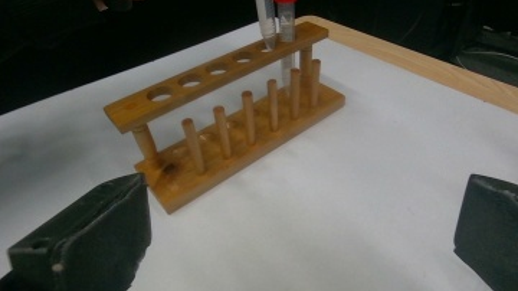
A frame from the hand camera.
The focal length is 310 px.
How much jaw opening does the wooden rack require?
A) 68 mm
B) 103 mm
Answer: B)
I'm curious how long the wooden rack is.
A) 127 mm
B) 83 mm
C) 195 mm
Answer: C)
